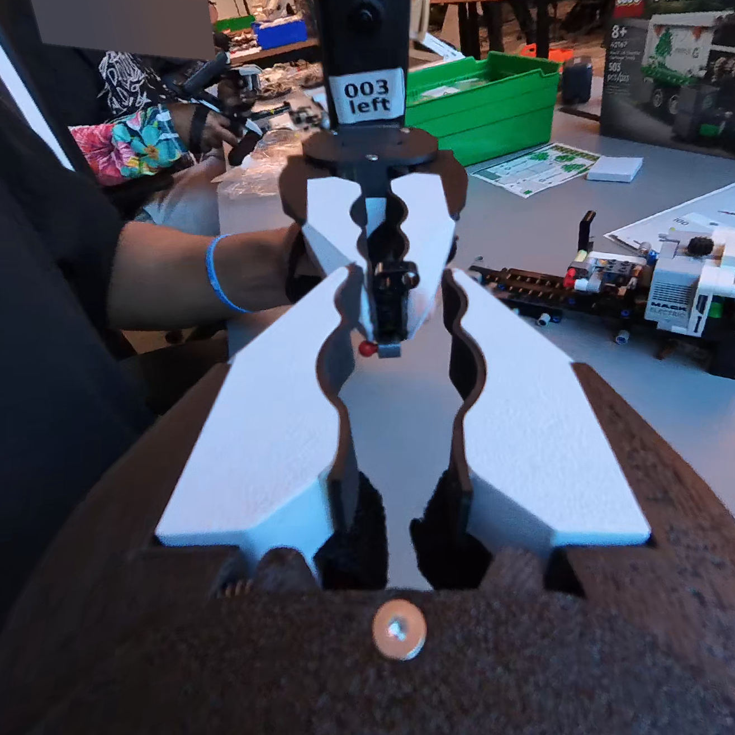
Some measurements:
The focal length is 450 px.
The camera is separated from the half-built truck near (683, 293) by 25 cm.
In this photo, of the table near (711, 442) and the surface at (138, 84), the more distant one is the surface at (138, 84).
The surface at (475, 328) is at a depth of 10 cm.
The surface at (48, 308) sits 25 cm from the camera.
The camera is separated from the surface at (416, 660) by 5 cm.
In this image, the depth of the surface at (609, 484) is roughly 7 cm.
